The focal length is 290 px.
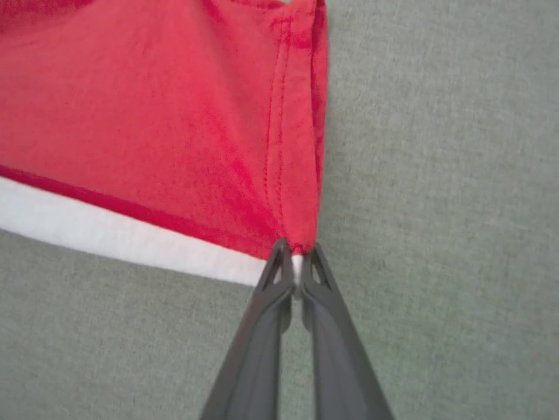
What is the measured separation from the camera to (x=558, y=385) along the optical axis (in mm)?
109

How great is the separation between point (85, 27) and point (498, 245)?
0.25 meters

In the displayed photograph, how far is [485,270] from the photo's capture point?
0.396ft

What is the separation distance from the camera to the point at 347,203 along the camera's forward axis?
13.4 centimetres

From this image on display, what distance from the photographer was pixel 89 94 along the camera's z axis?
0.16 metres

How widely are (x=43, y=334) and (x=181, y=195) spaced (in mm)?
102

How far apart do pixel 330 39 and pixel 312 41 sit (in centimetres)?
1.1

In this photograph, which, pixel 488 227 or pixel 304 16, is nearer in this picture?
pixel 488 227

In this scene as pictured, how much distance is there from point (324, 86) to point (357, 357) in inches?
5.01

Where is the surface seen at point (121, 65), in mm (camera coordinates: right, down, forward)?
(-86, -79, 159)

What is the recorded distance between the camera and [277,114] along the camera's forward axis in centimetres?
13.9

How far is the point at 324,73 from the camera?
0.481 ft

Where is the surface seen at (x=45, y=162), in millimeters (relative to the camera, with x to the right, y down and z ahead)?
(-122, -25, 154)

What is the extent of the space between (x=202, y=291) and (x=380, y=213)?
92 mm

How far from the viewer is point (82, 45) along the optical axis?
0.17 m

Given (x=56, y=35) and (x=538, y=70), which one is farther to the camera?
(x=56, y=35)

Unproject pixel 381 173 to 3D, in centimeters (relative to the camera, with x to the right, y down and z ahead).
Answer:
(4.9, -1.7, 13.5)

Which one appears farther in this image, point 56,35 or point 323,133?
point 56,35

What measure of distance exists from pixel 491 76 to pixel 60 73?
23.2cm

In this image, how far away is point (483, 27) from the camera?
147mm

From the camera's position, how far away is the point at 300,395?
0.415 feet
